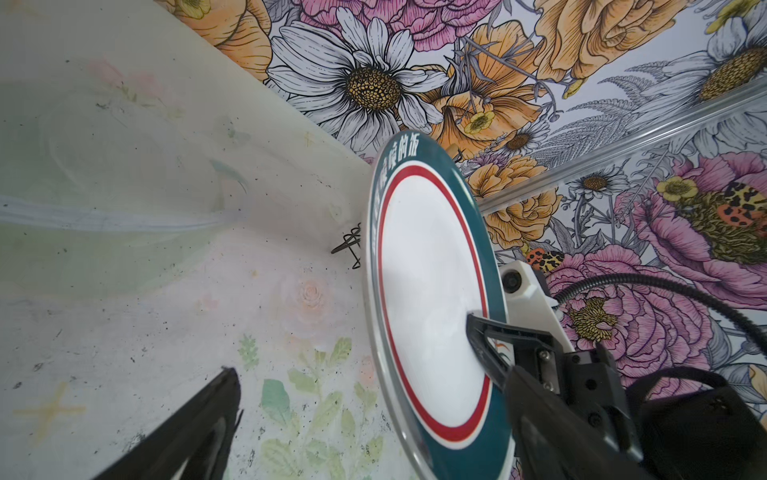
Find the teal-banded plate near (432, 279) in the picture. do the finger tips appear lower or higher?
lower

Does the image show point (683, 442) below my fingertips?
yes

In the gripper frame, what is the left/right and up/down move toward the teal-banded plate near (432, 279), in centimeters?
right 4.3 centimetres and down 2.3 centimetres

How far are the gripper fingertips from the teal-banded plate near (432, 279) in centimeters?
10.3 centimetres

